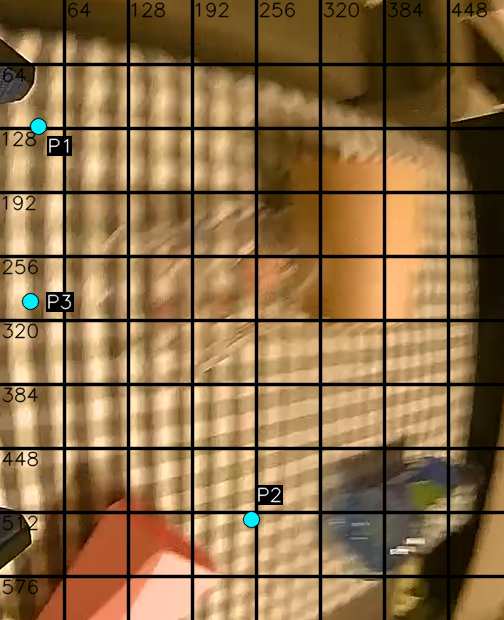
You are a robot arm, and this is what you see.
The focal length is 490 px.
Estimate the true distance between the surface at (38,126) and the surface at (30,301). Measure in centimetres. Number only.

8.5

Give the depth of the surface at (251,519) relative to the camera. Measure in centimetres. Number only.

30.1

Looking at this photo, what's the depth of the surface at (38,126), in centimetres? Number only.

20.8

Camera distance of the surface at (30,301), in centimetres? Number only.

21.1

